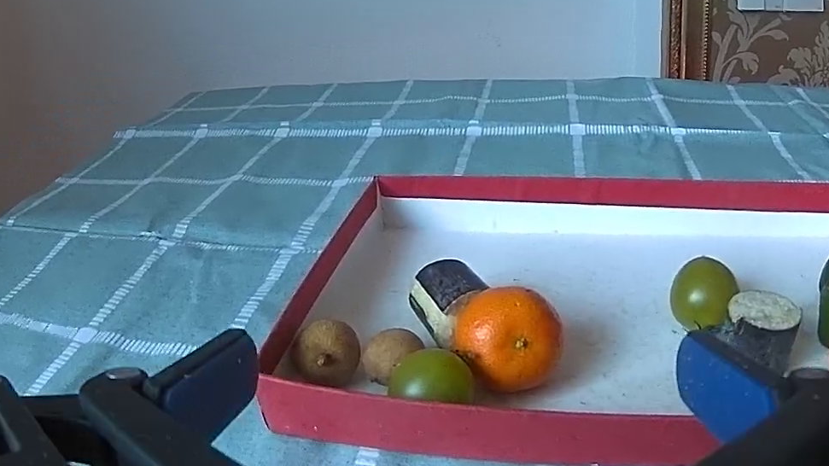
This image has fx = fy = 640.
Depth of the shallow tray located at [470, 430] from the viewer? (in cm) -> ~21.3 centimetres
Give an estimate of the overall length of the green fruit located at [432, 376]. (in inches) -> ~1.2 inches
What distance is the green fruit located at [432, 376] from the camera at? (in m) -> ~0.226 metres
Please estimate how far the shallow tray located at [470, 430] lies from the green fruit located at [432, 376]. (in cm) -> ~2.5 centimetres
